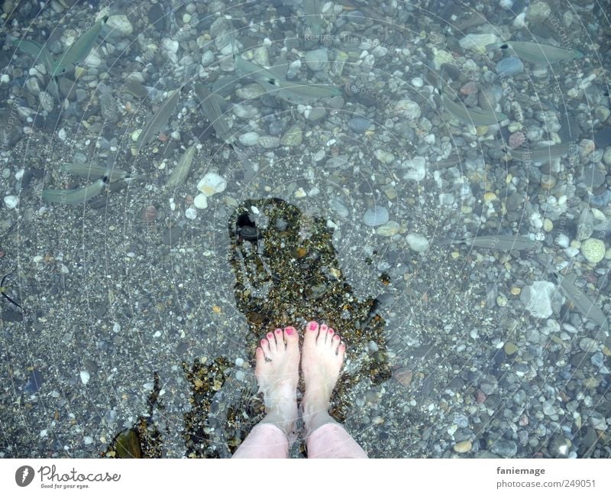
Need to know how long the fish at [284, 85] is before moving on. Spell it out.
twenty-six centimetres

